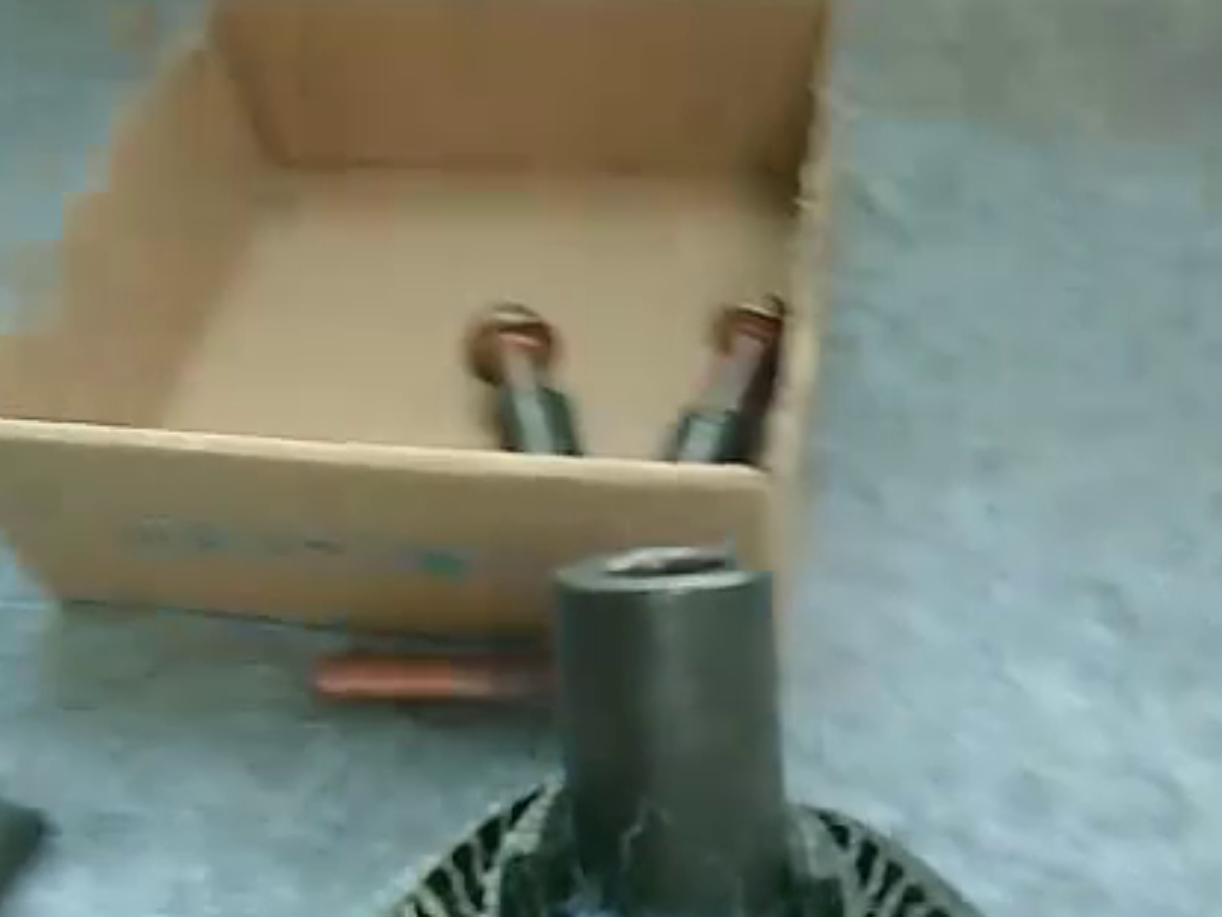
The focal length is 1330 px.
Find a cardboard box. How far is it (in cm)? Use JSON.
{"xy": [288, 173], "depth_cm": 35.4}
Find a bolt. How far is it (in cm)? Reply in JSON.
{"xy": [510, 347], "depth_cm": 28.7}
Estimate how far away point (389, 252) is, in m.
0.33
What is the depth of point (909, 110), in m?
0.36
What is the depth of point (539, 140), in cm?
33.9
